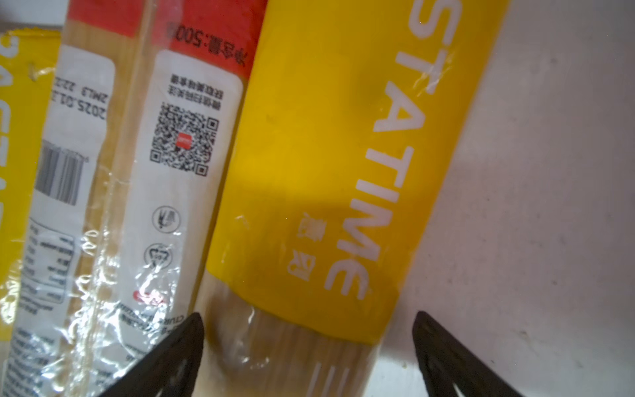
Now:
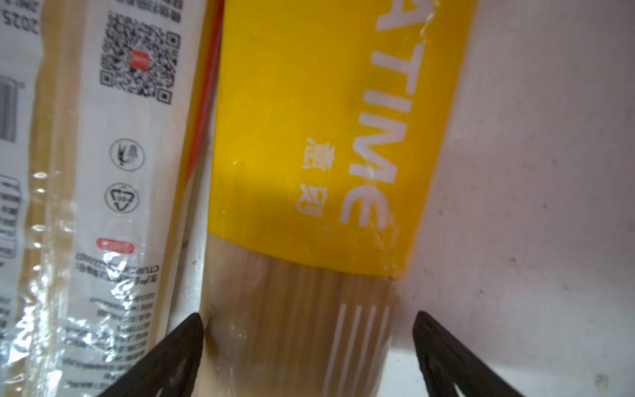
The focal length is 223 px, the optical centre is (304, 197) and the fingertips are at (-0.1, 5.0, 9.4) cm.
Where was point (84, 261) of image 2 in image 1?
[120, 310]
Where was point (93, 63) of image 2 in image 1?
[146, 144]
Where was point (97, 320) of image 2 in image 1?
[125, 364]
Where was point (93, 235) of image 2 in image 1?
[130, 287]
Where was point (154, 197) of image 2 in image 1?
[185, 256]
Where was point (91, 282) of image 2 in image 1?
[124, 329]
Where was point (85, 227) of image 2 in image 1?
[125, 280]
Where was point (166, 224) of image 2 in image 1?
[193, 279]
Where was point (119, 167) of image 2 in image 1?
[158, 229]
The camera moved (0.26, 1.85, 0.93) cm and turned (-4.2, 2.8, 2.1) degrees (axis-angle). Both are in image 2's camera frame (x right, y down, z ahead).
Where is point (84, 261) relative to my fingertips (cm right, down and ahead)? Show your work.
Match in image 1: (120, 310)
Lens distortion: small
With the camera's turn undone = (120, 310) rotated by (4.2, -2.8, -2.1) degrees = (112, 301)
Shift in y = 301 - 261 = 40 px
Pixels from centre = 301 - 197 = 104 px
Depth = (focal length * move down - pixels from centre * move ahead) / shift = (223 * 1.85 - 104 * 0.93) / 40 = (412.55 - 96.72) / 40 = 315.83 / 40 = 7.9 cm
Right of the camera: about -7.8 cm
Down from the camera: about 2.1 cm
From the fingertips = (right, down, depth) - fingertips = (-7.8, 2.1, 7.9) - (-0.1, 5.0, 9.4) = (-7.7, -2.9, -1.5) cm
Between the fingers? no
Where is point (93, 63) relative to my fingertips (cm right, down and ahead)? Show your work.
Match in image 1: (146, 144)
Lens distortion: small
With the camera's turn undone = (146, 144) rotated by (4.2, -2.8, -2.1) degrees = (123, 130)
Shift in y = 130 - 63 = 67 px
Pixels from centre = 130 - 197 = -67 px
Depth = (focal length * move down - pixels from centre * move ahead) / shift = (223 * 1.85 - (-67) * 0.93) / 67 = (412.55 - (-62.31)) / 67 = 474.86 / 67 = 7.1 cm
Right of the camera: about -6.7 cm
Down from the camera: about -4.0 cm
From the fingertips = (right, down, depth) - fingertips = (-6.7, -4.0, 7.1) - (-0.1, 5.0, 9.4) = (-6.6, -9.0, -2.3) cm
Between the fingers? no
